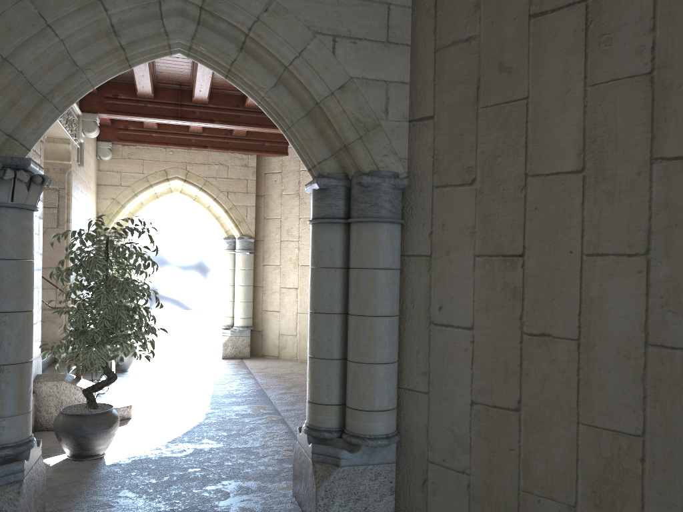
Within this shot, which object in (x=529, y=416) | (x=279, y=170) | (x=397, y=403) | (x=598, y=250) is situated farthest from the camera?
(x=279, y=170)

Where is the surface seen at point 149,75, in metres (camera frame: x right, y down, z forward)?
(-1.88, -2.03, 5.78)

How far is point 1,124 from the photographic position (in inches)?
101

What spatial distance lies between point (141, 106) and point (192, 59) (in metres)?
4.06

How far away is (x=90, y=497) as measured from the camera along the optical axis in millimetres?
3236

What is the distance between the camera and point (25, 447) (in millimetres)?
2658

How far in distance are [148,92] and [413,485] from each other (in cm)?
515

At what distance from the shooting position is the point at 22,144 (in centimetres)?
264

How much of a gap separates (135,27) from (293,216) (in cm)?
574

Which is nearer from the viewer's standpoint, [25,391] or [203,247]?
[25,391]

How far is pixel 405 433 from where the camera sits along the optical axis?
302 cm

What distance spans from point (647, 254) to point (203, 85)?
16.4 ft

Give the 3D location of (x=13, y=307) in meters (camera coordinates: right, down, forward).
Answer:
(-1.45, 0.11, 2.61)

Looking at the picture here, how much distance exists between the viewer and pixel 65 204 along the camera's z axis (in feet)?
19.6

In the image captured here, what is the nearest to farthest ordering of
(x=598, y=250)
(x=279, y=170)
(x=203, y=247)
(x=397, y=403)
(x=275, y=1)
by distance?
(x=598, y=250) < (x=275, y=1) < (x=397, y=403) < (x=279, y=170) < (x=203, y=247)

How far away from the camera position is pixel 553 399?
246 cm

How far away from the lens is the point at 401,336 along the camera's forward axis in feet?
9.99

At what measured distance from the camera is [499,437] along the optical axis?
2634 millimetres

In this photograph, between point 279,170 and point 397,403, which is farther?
point 279,170

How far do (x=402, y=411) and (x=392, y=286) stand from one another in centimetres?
66

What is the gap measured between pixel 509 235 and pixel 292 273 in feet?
19.8

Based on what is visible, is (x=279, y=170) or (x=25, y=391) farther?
(x=279, y=170)

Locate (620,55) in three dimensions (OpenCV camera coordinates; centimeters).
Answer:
(107, -88, 227)
